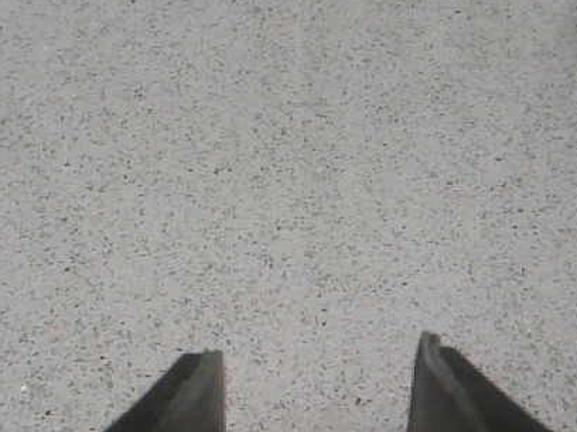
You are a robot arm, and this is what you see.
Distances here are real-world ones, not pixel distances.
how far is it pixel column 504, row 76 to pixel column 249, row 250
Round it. about 19 cm
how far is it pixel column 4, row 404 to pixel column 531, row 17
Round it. about 36 cm
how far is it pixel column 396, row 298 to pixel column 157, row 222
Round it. about 13 cm
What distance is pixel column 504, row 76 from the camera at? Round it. about 40 cm
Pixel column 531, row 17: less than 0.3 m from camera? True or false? false
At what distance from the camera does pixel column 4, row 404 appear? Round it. about 30 cm
